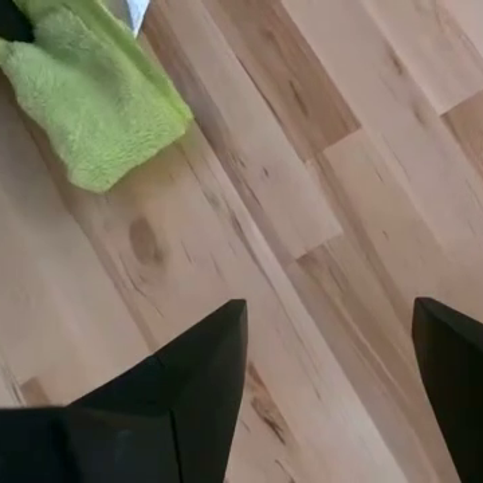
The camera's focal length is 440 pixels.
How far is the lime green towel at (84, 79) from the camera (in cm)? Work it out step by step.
True span ≈ 7.5 cm
Endpoints: (30, 117), (137, 44)
Apparent span = √((137 − 30)² + (117 − 44)²) = 130 px
Depth = focal length × true span ÷ apparent span = 440 × 7.5 ÷ 130 = 25.4 cm
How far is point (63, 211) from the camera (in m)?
0.27
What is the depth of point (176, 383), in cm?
6.5
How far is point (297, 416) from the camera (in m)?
0.25
